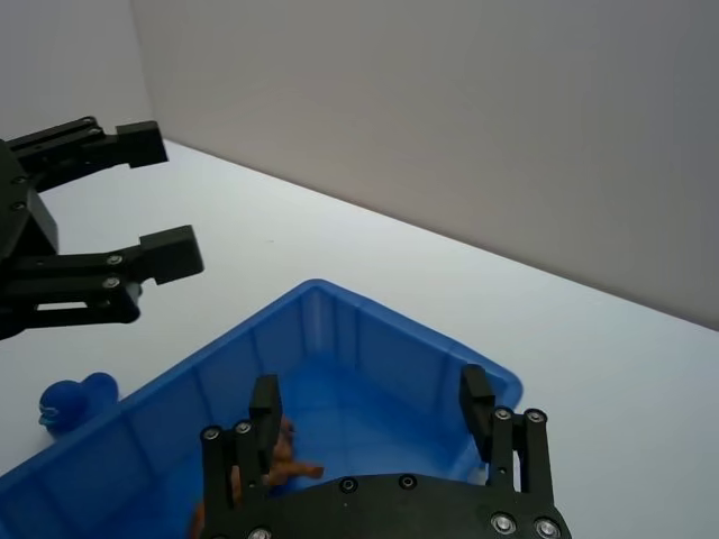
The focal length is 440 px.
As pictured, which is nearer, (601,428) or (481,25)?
(601,428)

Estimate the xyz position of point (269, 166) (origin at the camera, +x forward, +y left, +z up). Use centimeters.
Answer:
(68.1, 13.6, 15.9)

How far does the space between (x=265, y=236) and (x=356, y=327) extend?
25.0 centimetres

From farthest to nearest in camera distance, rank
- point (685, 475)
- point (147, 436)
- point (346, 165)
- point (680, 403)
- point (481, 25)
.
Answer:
point (346, 165), point (481, 25), point (680, 403), point (685, 475), point (147, 436)

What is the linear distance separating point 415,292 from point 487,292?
0.074 metres

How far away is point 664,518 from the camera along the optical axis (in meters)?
0.271

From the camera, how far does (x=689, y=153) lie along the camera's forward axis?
0.365 meters

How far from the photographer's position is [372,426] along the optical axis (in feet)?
1.044

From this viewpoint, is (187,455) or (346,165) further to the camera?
(346,165)

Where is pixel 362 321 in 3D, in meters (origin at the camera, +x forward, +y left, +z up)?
(0.327, -0.004, -0.038)

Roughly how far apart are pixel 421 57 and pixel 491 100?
8.8 cm

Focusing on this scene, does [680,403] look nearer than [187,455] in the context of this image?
No

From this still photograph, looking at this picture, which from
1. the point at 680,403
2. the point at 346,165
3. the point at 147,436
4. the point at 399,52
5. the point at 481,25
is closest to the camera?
the point at 147,436

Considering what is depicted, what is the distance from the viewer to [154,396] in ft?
0.853

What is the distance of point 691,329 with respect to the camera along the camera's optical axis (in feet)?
1.335

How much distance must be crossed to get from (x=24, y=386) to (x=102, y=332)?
7.2 cm

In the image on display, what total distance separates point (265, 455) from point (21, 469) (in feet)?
0.508

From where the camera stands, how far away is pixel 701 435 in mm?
319

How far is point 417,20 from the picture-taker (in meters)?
0.447

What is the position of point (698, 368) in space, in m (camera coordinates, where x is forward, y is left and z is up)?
(0.370, -0.288, -0.084)

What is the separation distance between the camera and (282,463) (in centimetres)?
28.2

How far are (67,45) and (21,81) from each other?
84mm

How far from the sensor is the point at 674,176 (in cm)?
37.9
